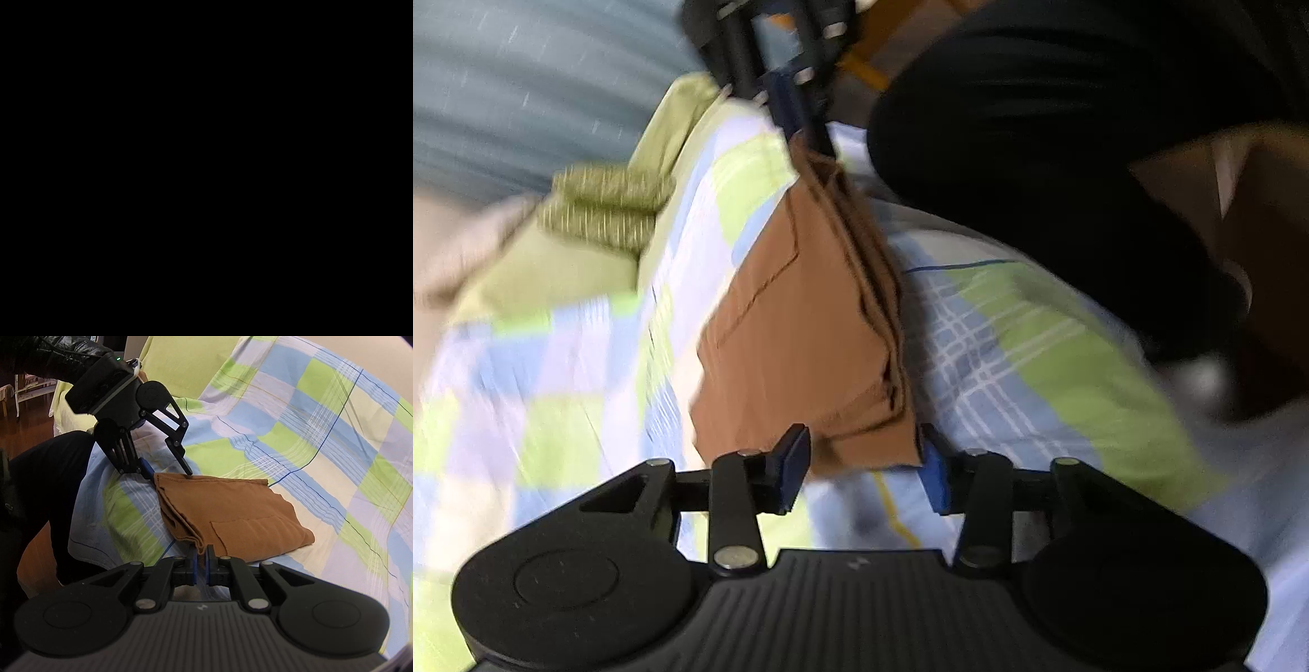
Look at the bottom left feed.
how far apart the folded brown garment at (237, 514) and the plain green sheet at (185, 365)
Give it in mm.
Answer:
857
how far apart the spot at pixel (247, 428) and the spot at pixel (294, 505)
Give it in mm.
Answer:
325
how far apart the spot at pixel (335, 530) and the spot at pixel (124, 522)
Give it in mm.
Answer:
362
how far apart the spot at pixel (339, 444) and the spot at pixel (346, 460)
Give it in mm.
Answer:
53
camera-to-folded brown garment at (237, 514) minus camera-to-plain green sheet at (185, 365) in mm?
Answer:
-508
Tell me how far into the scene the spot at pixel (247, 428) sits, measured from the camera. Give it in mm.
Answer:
535
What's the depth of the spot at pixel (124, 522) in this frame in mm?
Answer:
249
